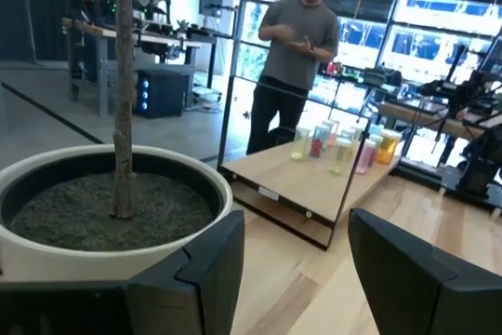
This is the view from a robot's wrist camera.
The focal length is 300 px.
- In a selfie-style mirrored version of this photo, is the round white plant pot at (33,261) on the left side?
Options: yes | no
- no
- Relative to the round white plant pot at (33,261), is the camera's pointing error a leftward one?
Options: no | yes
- no
